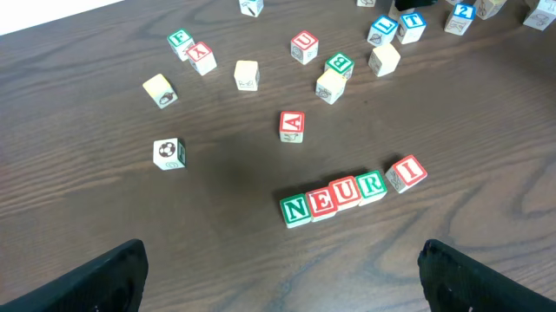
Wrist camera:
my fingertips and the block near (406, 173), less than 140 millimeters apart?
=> No.
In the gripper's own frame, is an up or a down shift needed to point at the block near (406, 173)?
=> Down.
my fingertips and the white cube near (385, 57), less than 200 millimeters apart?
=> No.
